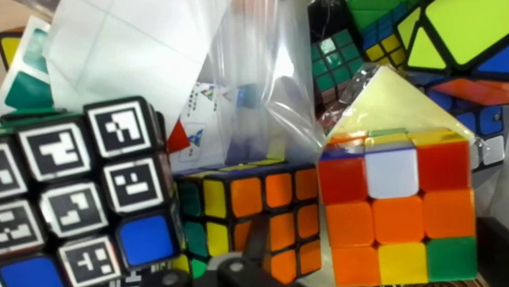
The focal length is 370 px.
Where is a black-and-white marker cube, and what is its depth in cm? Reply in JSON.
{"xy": [75, 199], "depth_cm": 11.1}
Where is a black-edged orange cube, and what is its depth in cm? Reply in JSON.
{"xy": [280, 190], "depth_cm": 15.9}
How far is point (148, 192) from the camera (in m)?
0.117
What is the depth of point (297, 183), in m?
0.165
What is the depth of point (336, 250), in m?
0.154
